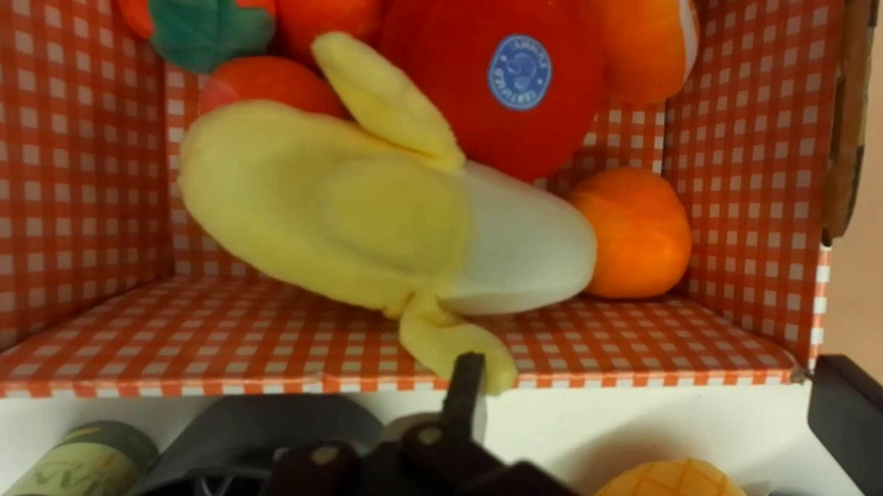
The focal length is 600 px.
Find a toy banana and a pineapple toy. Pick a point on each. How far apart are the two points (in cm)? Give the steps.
Toy banana: pixel (320, 197), depth ≈ 14.7 cm
Pineapple toy: pixel (675, 486), depth ≈ 29.7 cm
Offset across the image ≈ 17.0 cm
Depth offset = 29.7 - 14.7 = 15.0 cm
Distance = sqrt(offset across the image^2 + depth offset^2) = sqrt(17.0^2 + 15.0^2) = 22.7 cm
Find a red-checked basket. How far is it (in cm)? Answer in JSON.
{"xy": [741, 147], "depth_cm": 23.0}
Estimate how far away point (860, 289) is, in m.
0.32
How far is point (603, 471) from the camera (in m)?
0.34
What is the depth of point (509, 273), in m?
0.18
